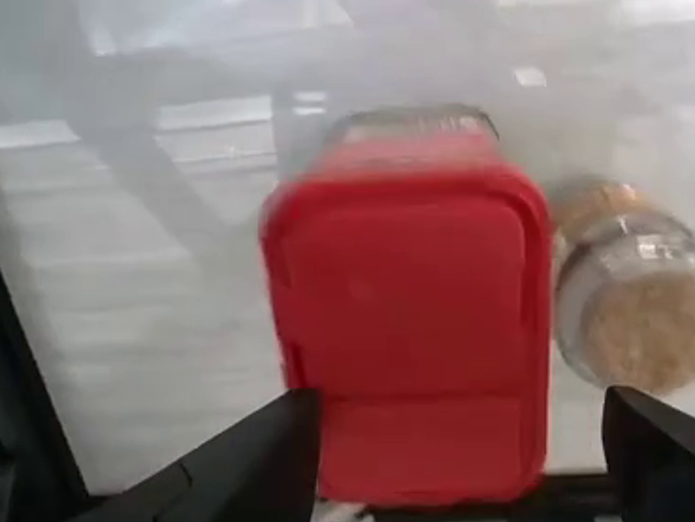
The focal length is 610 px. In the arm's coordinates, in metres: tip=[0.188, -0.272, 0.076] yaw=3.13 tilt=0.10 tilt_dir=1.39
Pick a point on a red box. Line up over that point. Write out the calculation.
Red box: at (409, 325)
Going straight down, the gripper lands at: (469, 417)
Gap right in the image ≈ -0.011 m
Gap up in the image ≈ 0.020 m
Image right, in the arm's axes = (cos(yaw), sin(yaw)) = (cos(3.13), sin(3.13)) = (-1.000, 0.012)
Image up, in the arm's axes = (-sin(yaw), cos(yaw)) = (-0.012, -1.000)
Move = gap right × image right + gap up × image up = -0.011 × (-1.000, 0.012) + 0.020 × (-0.012, -1.000) = (0.011, -0.020) m
Target = tip + move = (0.188, -0.272) + (0.011, -0.020) = (0.199, -0.292) m
Distance to move = √(0.011² + (-0.020)²) = 0.023 m
Lined up to begin with (within 0.02 m)? 0.023 ≥ 0.02, so no
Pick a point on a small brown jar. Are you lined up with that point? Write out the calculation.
Small brown jar: at (639, 302)
Going straight down, the gripper lands at: (469, 417)
Gap right in the image ≈ 0.036 m
Gap up in the image ≈ 0.011 m
Image right, in the arm's axes = (cos(yaw), sin(yaw)) = (cos(3.13), sin(3.13)) = (-1.000, 0.012)
Image up, in the arm's axes = (-sin(yaw), cos(yaw)) = (-0.012, -1.000)
Move = gap right × image right + gap up × image up = 0.036 × (-1.000, 0.012) + 0.011 × (-0.012, -1.000) = (-0.036, -0.011) m
Target = tip + move = (0.188, -0.272) + (-0.036, -0.011) = (0.152, -0.283) m
Distance to move = √((-0.036)² + (-0.011)²) = 0.038 m
Lined up (within 0.02 m)? 0.038 ≥ 0.02, so no
